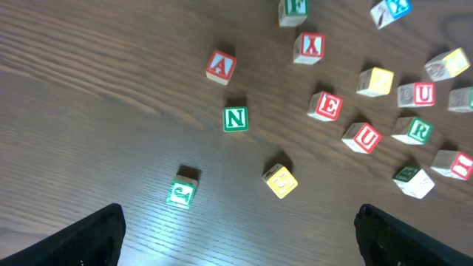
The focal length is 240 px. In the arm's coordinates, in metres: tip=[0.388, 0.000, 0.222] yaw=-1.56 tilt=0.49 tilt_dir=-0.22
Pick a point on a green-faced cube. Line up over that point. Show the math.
Green-faced cube: at (182, 188)
Where the gripper would land: (216, 161)
Error right in the image ≈ -0.041 m
Error up in the image ≈ -0.030 m
Image right, in the arm's axes = (cos(yaw), sin(yaw)) = (cos(-1.56), sin(-1.56)) = (0.011, -1.000)
Image up, in the arm's axes = (-sin(yaw), cos(yaw)) = (1.000, 0.011)
Move = error right × image right + error up × image up = -0.041 × (0.011, -1.000) + (-0.030) × (1.000, 0.011) = (-0.030, 0.041) m
New position = tip + move = (0.388, 0.000) + (-0.030, 0.041) = (0.358, 0.041) m
Length of the move = √((-0.030)² + 0.041²) = 0.051 m
Lined up before moving (within 0.02 m)? 0.051 ≥ 0.02, so no
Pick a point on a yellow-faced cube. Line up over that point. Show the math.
Yellow-faced cube: at (377, 77)
Where the gripper would land: (216, 161)
Error right in the image ≈ 0.205 m
Error up in the image ≈ 0.111 m
Image right, in the arm's axes = (cos(yaw), sin(yaw)) = (cos(-1.56), sin(-1.56)) = (0.011, -1.000)
Image up, in the arm's axes = (-sin(yaw), cos(yaw)) = (1.000, 0.011)
Move = error right × image right + error up × image up = 0.205 × (0.011, -1.000) + 0.111 × (1.000, 0.011) = (0.113, -0.204) m
New position = tip + move = (0.388, 0.000) + (0.113, -0.204) = (0.501, -0.204) m
Length of the move = √(0.113² + (-0.204)²) = 0.233 m
Lined up before moving (within 0.02 m)? 0.233 ≥ 0.02, so no
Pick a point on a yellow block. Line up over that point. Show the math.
Yellow block: at (455, 61)
Where the gripper would land: (216, 161)
Error right in the image ≈ 0.317 m
Error up in the image ≈ 0.137 m
Image right, in the arm's axes = (cos(yaw), sin(yaw)) = (cos(-1.56), sin(-1.56)) = (0.011, -1.000)
Image up, in the arm's axes = (-sin(yaw), cos(yaw)) = (1.000, 0.011)
Move = error right × image right + error up × image up = 0.317 × (0.011, -1.000) + 0.137 × (1.000, 0.011) = (0.140, -0.315) m
New position = tip + move = (0.388, 0.000) + (0.140, -0.315) = (0.528, -0.315) m
Length of the move = √(0.140² + (-0.315)²) = 0.345 m
Lined up before moving (within 0.02 m)? 0.345 ≥ 0.02, so no
